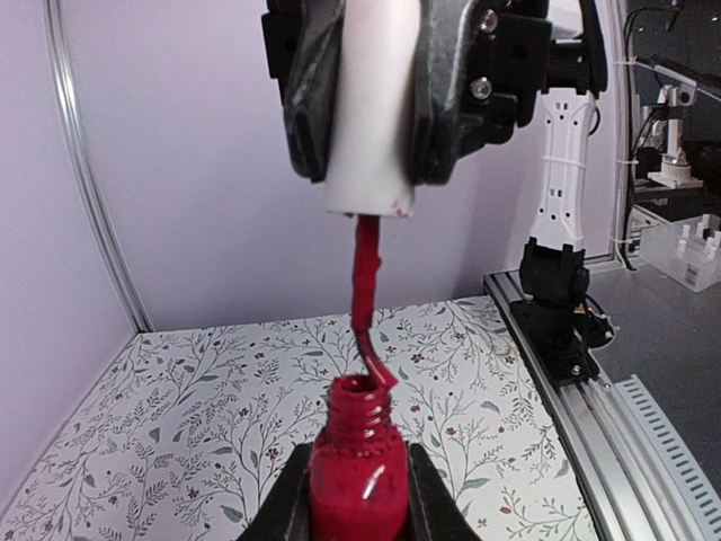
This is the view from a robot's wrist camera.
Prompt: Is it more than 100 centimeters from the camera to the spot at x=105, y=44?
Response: no

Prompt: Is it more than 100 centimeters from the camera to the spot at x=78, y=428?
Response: no

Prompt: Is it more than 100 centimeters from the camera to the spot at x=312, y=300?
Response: no

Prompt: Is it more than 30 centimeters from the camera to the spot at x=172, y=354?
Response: yes

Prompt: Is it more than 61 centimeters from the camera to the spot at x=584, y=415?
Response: no

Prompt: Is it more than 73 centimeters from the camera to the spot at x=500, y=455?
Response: no

